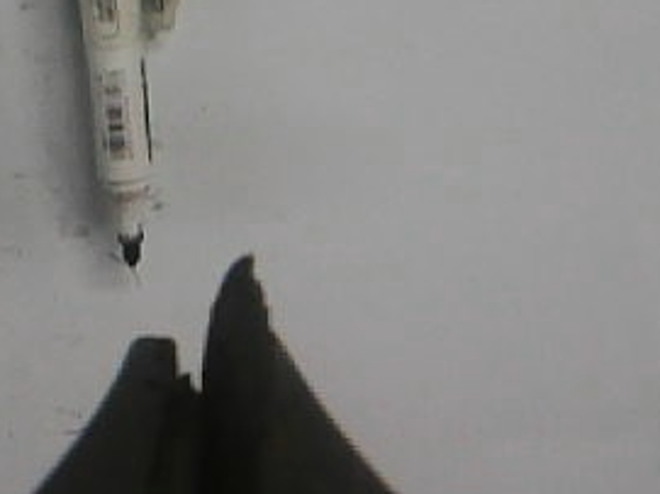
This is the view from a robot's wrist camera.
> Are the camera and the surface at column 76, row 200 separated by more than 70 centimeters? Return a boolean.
False
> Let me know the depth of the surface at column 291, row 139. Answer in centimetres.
32.6 centimeters.
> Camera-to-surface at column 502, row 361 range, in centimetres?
35.7 centimeters.
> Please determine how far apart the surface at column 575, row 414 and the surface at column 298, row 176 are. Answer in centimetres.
11.0 centimeters.
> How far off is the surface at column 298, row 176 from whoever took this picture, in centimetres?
33.0 centimeters.
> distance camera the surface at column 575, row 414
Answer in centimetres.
36.5 centimeters.
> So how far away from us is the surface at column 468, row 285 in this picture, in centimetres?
34.7 centimeters.
